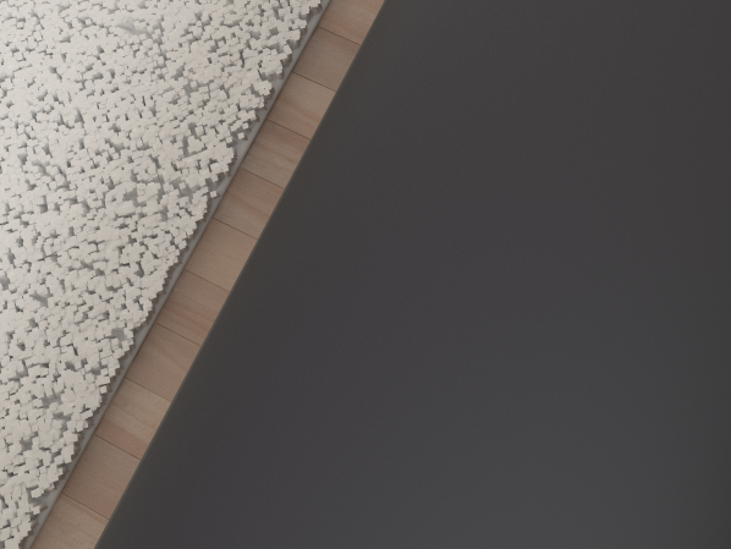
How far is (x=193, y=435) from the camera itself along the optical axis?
3.61 ft

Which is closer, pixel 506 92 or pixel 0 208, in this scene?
pixel 506 92

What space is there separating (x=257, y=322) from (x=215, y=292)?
50 centimetres

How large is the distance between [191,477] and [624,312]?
45cm

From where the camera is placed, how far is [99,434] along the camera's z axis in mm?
1580

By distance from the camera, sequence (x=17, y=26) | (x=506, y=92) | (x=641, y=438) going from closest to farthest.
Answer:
(x=641, y=438), (x=506, y=92), (x=17, y=26)

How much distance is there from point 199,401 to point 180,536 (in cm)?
12

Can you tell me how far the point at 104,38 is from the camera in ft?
5.40

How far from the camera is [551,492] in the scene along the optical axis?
3.48 feet

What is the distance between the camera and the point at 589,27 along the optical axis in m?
1.14

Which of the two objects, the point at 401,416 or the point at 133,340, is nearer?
the point at 401,416

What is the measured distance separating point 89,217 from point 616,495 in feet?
2.90

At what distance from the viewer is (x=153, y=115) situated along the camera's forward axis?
1628 mm

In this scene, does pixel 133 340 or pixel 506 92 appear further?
pixel 133 340

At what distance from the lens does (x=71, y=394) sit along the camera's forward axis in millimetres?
1555

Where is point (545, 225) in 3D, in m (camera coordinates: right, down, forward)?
(0.18, -0.05, 1.10)

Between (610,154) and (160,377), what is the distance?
0.77 meters

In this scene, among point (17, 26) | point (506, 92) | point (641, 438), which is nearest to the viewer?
point (641, 438)

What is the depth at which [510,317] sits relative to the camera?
109cm

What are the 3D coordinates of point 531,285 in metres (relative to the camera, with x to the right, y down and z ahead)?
(0.17, 0.01, 1.09)

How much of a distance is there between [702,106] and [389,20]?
0.35 m

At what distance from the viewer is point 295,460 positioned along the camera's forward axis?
1083 millimetres

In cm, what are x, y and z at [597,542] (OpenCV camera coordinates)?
(21, 24, 105)
